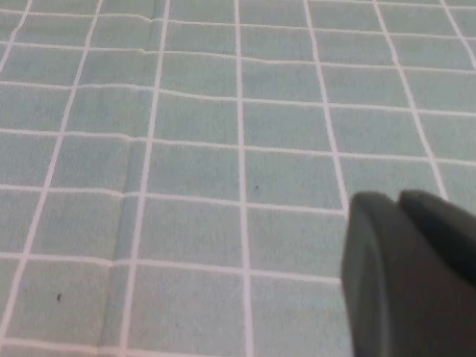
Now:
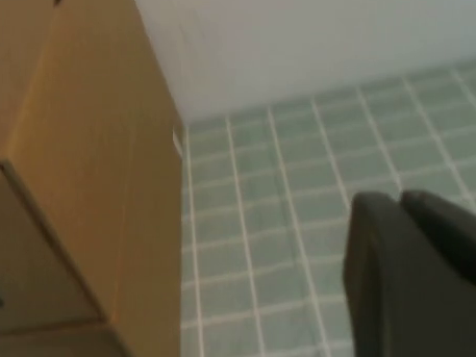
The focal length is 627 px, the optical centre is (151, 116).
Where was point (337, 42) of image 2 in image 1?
out of view
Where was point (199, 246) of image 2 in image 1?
out of view
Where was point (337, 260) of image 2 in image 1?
out of view
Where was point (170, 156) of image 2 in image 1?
out of view
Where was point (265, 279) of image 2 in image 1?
out of view
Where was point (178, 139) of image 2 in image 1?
out of view
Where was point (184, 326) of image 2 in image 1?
out of view
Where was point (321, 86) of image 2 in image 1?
out of view
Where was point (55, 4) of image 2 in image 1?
out of view
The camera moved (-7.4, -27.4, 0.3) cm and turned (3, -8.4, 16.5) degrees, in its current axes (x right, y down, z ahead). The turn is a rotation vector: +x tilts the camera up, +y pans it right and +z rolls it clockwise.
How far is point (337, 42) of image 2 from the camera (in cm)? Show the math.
Same point in image 1: out of view, so can't triangulate
Depth by eye: about 65.4 cm
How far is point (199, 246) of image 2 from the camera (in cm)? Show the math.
Same point in image 1: out of view, so can't triangulate
Depth by eye: about 58.6 cm
